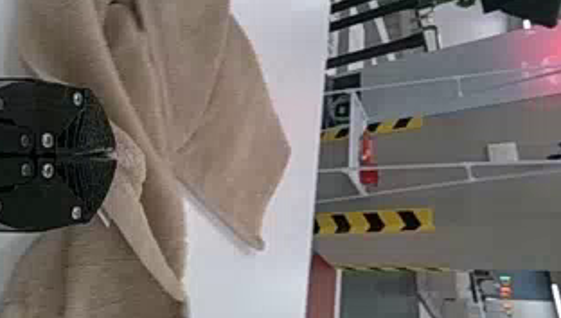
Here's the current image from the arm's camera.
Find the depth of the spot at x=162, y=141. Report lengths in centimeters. 29.6 cm.
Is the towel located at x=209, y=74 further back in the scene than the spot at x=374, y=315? Nope.
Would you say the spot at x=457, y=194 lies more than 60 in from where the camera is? Yep.
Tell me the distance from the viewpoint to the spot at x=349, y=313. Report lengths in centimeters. 334.0 cm.
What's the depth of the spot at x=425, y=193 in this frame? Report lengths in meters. 2.165 m.
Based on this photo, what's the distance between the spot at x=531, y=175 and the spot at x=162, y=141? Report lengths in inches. 83.7 in.
